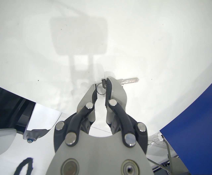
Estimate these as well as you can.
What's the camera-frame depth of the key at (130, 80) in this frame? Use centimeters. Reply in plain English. The camera depth at the key at (130, 80) is 13.5 cm.
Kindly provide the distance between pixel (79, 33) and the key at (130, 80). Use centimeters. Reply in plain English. The distance of pixel (79, 33) from the key at (130, 80) is about 10.2 cm.
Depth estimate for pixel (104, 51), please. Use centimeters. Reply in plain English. The distance between the lens and pixel (104, 51) is 10.9 cm.
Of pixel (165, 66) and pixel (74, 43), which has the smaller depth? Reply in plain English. In the depth comparison of pixel (165, 66) and pixel (74, 43), the closer one is pixel (74, 43).
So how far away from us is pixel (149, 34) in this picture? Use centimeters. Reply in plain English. Along the camera's viewing axis, pixel (149, 34) is 10.6 cm out.
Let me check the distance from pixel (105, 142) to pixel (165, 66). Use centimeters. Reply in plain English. From pixel (105, 142) to pixel (165, 66) it is 15.3 cm.
